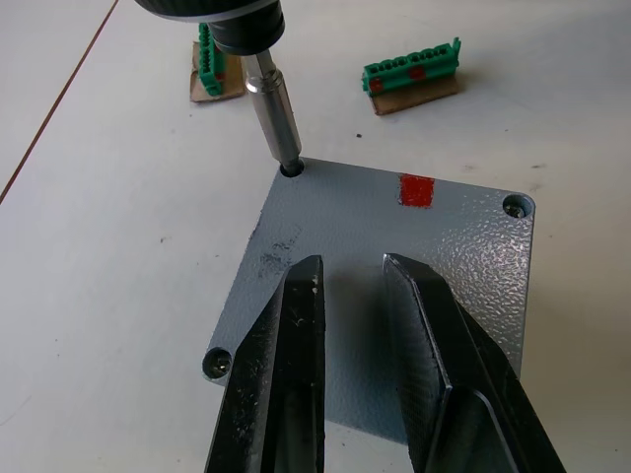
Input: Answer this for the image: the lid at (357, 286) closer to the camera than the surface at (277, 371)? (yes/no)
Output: no
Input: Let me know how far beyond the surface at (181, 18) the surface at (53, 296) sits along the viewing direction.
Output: 11.3 centimetres
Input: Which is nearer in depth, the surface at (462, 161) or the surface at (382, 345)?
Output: the surface at (382, 345)
